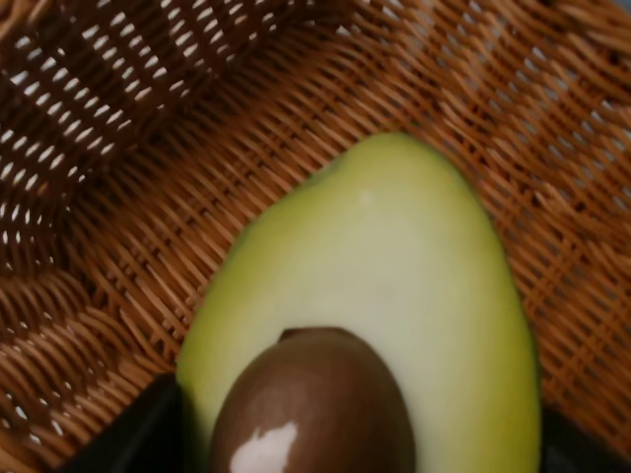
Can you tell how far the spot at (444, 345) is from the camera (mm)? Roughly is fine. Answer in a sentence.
In camera coordinates, the spot at (444, 345) has a depth of 91 mm.
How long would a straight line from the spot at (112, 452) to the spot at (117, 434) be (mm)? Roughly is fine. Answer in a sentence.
The 3D distance between the spot at (112, 452) and the spot at (117, 434) comes to 4 mm.
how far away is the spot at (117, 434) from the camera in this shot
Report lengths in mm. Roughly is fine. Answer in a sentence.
The range from the camera to the spot at (117, 434) is 99 mm.
